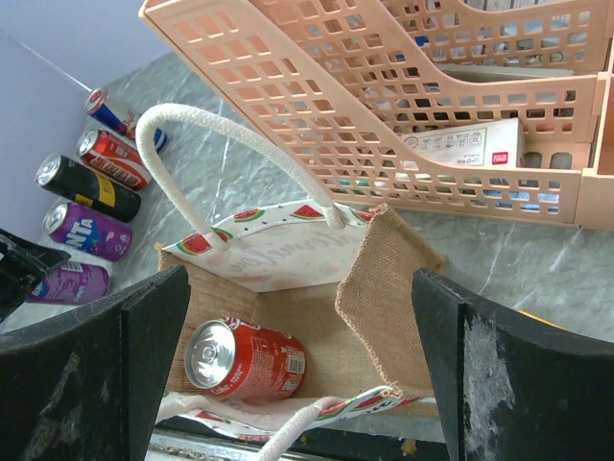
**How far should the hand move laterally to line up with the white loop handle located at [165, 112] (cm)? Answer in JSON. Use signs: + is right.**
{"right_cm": -8.1}

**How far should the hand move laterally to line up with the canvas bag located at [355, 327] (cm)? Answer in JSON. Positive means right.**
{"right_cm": 2.7}

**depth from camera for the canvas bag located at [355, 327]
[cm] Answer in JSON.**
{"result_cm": 22.1}

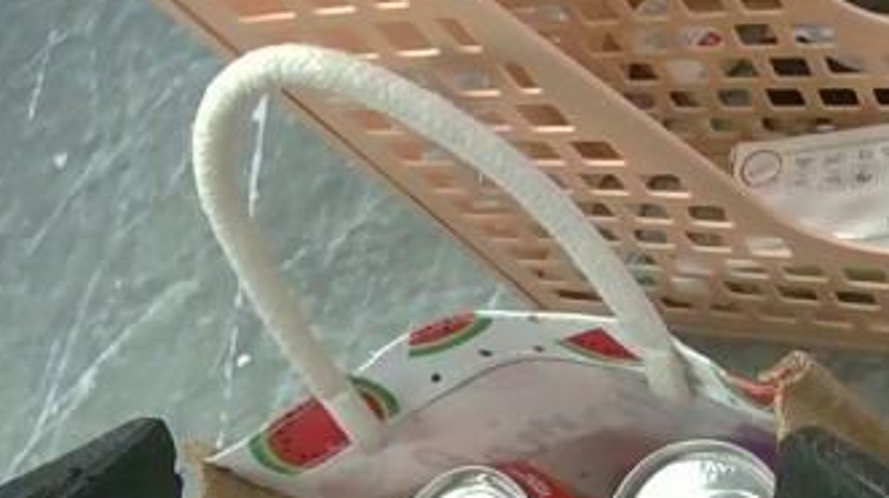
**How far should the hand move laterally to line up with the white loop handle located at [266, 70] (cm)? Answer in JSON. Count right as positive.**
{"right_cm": -5.3}

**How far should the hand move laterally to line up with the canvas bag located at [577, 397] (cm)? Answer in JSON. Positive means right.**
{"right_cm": 2.2}

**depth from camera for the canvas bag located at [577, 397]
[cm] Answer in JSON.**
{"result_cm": 33.7}

